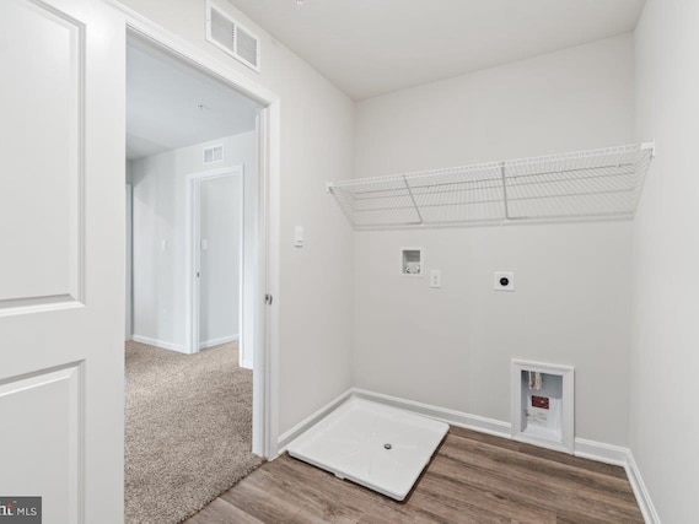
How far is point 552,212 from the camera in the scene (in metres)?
2.13

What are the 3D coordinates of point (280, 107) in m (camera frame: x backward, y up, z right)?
(-2.07, 0.92, -0.41)

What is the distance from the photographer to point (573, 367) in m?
2.08

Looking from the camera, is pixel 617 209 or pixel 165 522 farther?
pixel 617 209

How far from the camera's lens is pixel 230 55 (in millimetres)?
1743

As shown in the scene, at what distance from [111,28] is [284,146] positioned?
3.29 feet

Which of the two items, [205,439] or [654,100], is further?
[205,439]

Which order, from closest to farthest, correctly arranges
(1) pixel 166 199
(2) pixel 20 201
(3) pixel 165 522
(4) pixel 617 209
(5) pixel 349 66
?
(2) pixel 20 201 < (3) pixel 165 522 < (4) pixel 617 209 < (5) pixel 349 66 < (1) pixel 166 199

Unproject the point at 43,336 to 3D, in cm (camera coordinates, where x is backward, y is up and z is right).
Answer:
(-107, -23, -93)

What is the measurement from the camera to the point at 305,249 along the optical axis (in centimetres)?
230

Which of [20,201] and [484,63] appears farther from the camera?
[484,63]

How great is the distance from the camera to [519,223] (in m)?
2.22

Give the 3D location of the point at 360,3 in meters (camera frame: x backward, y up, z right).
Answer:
(-1.74, 1.29, 0.05)

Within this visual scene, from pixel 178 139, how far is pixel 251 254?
4.98 ft

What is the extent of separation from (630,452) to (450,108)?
232 cm

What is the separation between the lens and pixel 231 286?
4714 millimetres

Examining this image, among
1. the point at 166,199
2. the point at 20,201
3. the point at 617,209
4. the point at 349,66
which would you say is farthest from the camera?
the point at 166,199

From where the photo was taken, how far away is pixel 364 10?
5.88 ft

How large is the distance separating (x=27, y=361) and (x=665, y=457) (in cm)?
229

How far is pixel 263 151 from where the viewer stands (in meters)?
2.03

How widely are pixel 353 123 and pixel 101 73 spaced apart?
1.91 meters

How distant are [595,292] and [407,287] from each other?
1150 millimetres

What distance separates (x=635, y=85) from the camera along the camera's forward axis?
74.4 inches
